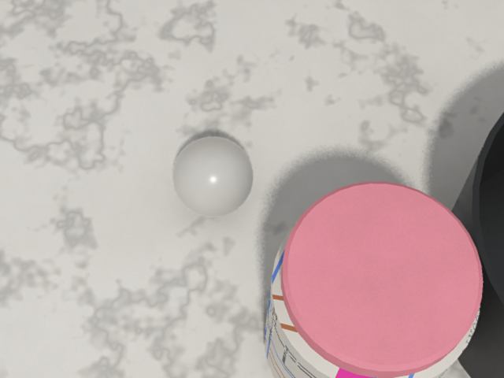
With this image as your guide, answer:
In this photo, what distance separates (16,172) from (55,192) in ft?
0.083

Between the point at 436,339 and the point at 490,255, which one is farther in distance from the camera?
the point at 490,255

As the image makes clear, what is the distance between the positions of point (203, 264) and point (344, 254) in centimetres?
13.2

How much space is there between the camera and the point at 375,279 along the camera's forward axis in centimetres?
37.1

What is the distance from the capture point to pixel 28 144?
517 millimetres

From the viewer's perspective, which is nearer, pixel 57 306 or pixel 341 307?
pixel 341 307

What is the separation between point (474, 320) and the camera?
1.262ft

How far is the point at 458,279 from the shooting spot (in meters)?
0.372

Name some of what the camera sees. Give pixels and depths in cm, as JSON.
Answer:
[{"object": "ball", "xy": [213, 176], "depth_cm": 46.7}]

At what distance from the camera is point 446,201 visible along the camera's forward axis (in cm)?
50.9

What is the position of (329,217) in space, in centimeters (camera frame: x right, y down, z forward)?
(3.2, 1.2, 38.2)

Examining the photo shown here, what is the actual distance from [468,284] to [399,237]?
0.033 m

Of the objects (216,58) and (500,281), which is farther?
(216,58)

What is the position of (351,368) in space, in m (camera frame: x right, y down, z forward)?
(0.039, 0.071, 0.364)

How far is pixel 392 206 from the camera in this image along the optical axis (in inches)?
15.16

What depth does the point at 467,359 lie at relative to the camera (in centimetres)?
45.8

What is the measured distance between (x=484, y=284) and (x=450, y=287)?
33 mm

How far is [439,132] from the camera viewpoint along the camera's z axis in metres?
0.527
